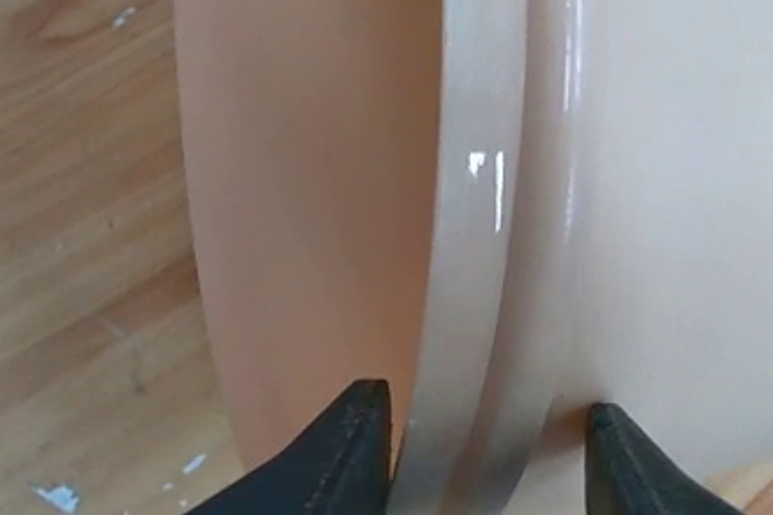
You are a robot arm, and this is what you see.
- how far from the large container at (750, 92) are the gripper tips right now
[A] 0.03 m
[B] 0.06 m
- [B]
